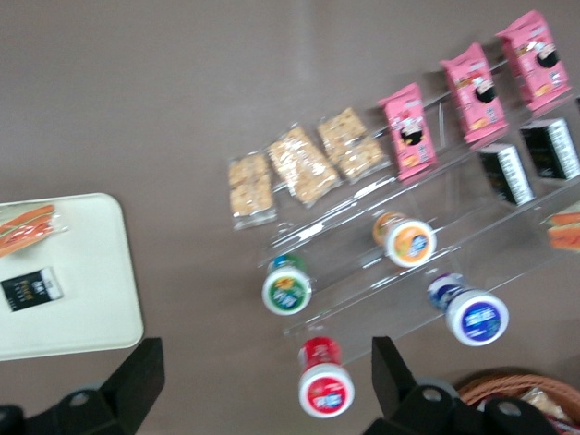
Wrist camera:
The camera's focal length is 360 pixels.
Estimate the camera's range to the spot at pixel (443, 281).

0.423 metres

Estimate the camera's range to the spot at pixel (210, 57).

0.547 metres

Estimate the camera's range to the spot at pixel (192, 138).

0.566 metres

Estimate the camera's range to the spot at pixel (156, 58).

0.548 metres

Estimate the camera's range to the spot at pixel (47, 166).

0.574 metres

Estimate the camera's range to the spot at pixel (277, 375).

0.624 metres

